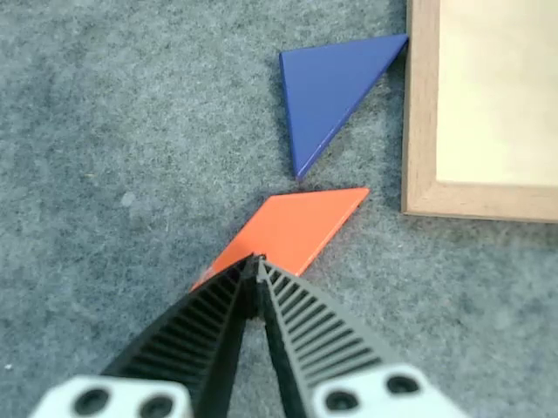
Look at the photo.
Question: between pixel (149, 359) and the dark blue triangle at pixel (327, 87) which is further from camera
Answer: dark blue triangle at pixel (327, 87)

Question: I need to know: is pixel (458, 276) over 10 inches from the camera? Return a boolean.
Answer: false

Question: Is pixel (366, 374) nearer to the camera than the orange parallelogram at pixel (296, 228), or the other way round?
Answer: pixel (366, 374)

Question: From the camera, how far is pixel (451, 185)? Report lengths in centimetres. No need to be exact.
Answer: 13

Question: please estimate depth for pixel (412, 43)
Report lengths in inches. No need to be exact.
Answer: 5

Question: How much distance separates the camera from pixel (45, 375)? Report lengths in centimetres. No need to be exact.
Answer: 14

